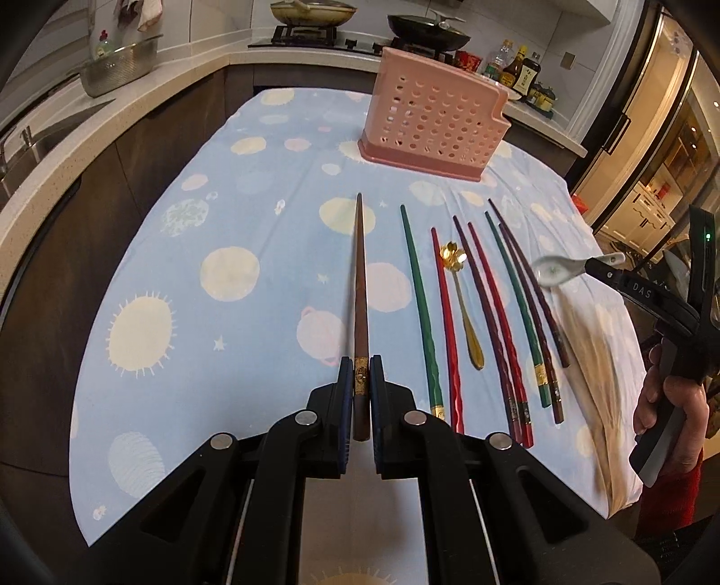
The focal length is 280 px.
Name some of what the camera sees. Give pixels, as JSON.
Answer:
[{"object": "sink", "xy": [40, 134]}, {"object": "colander", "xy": [117, 67]}]

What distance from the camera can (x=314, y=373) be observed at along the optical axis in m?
0.170

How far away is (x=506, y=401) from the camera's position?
0.182m

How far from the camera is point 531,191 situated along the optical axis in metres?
0.406

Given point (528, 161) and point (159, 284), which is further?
point (528, 161)

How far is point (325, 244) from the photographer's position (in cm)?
23.0

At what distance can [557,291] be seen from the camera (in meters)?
0.269

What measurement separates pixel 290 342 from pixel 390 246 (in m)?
0.124

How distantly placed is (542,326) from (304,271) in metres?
0.235

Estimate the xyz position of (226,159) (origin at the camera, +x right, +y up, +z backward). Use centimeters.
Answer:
(-15.8, 15.6, -27.3)

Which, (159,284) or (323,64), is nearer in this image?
(159,284)

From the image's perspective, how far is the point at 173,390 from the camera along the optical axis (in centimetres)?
14.1

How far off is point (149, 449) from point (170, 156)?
1.999 ft

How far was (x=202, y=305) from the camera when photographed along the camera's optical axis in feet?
0.582

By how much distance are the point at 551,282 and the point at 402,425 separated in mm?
298

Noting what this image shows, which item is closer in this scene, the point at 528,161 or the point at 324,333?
the point at 324,333

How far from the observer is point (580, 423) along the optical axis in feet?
0.593

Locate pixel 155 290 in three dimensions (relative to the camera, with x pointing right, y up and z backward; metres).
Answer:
(-0.160, 0.001, -0.174)
